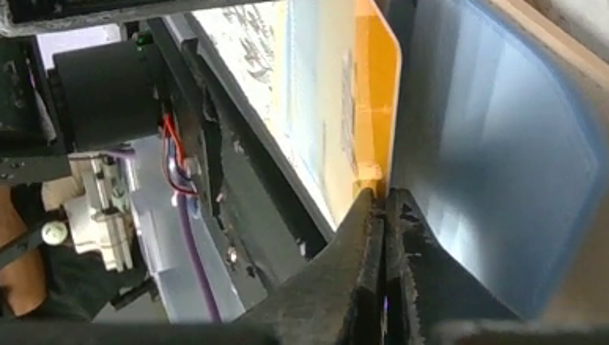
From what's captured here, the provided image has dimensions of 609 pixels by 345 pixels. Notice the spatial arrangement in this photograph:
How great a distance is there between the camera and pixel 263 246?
338 mm

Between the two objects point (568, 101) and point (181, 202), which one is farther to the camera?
point (181, 202)

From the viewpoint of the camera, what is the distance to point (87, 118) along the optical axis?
414 mm

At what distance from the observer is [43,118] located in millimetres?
400

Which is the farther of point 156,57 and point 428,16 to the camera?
point 156,57

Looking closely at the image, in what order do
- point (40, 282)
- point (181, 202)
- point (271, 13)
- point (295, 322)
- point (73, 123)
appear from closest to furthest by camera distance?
point (295, 322), point (271, 13), point (73, 123), point (181, 202), point (40, 282)

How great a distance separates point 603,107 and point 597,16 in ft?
0.05

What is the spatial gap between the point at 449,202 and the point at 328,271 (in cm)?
6.1

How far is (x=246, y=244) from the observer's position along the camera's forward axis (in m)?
0.37

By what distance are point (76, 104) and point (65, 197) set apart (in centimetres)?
108.0

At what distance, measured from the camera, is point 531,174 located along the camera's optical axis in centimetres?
11.9

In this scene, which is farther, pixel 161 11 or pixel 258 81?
pixel 258 81

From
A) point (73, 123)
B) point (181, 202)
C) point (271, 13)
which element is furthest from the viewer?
point (181, 202)

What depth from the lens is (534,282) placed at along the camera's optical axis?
0.12 meters

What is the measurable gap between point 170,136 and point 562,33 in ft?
1.15

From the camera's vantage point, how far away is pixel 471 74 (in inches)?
5.09

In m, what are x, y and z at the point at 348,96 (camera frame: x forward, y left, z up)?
(0.167, -0.011, 0.019)

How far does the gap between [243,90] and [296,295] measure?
233 millimetres

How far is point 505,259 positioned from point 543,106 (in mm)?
36

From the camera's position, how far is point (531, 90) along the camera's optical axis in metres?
0.11

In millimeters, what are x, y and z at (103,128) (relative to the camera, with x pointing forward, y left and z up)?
(420, 118, 27)

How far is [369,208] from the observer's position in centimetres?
12.6

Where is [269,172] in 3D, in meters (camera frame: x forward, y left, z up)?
(0.312, 0.015, 0.000)
